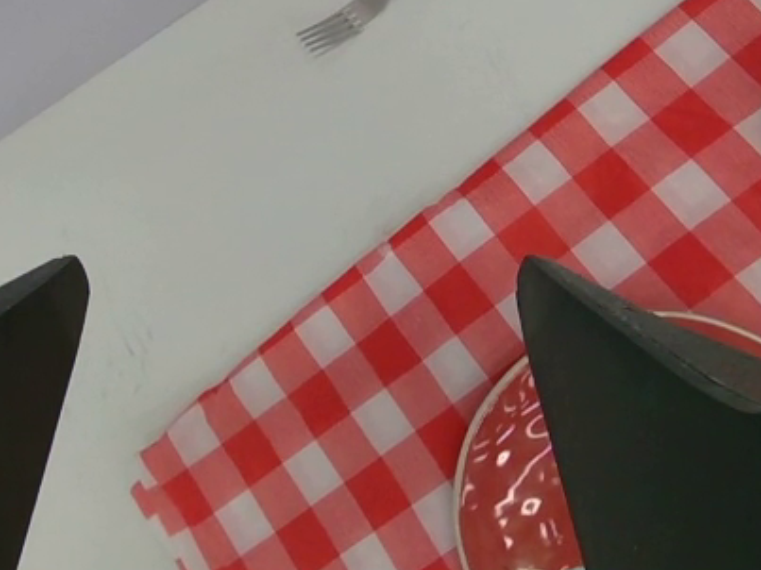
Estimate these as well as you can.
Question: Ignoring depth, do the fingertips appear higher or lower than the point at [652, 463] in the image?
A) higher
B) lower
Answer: A)

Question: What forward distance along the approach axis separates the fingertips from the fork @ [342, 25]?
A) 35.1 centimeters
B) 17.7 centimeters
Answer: A)

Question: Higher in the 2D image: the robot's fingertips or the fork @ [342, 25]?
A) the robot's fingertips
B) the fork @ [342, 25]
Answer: B)

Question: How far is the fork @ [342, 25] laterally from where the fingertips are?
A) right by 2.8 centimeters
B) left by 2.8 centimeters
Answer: A)

